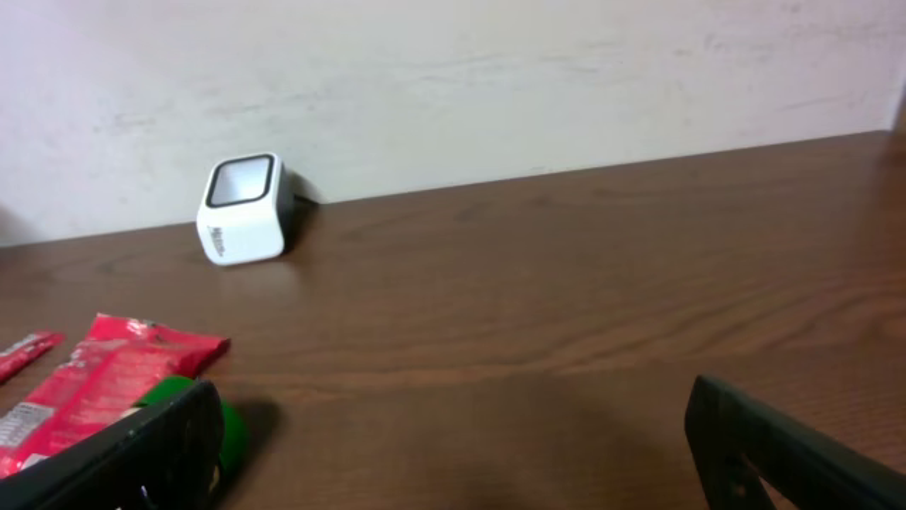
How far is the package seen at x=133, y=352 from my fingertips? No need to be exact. 13 in
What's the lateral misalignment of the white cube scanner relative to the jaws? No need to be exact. 9 in left
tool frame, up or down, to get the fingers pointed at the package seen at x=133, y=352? down
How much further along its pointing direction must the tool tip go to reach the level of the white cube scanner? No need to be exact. 15 in
